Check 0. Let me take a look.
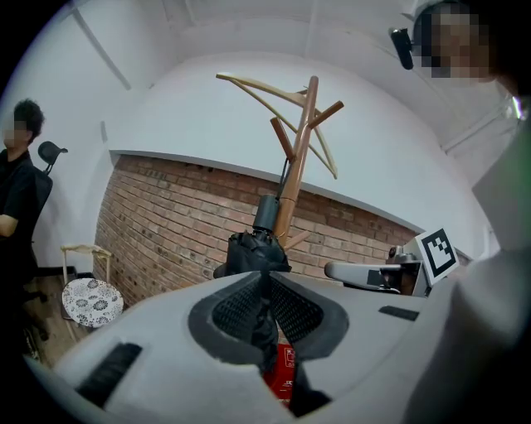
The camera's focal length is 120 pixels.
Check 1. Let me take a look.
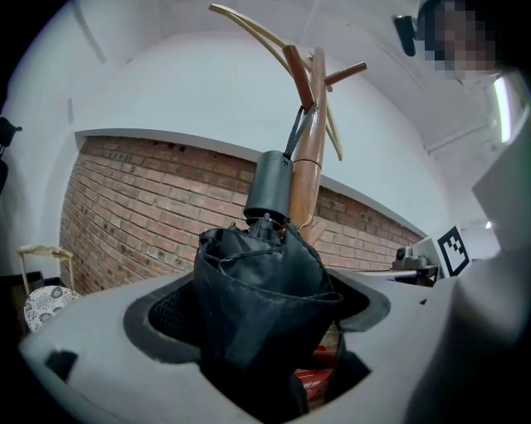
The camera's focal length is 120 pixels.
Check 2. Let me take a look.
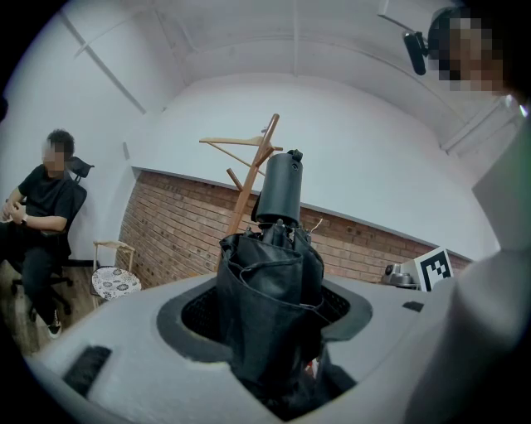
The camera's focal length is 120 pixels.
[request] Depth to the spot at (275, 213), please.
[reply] Looks like 9.2 cm.
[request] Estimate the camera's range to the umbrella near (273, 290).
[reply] It's about 6.4 cm away.
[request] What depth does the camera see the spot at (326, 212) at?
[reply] Close to 73.4 cm.
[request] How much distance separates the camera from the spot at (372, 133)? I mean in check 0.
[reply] 60.5 cm, roughly.
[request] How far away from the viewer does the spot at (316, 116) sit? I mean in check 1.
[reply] Roughly 14.2 cm from the viewpoint.
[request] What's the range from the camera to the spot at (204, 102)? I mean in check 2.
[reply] Its depth is about 109.6 cm.
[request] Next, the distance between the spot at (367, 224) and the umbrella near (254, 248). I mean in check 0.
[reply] Somewhere around 82.8 cm.
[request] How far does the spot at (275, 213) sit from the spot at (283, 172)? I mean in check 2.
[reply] Best guess: 3.6 cm.
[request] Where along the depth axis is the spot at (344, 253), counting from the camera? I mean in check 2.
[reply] 74.5 cm.
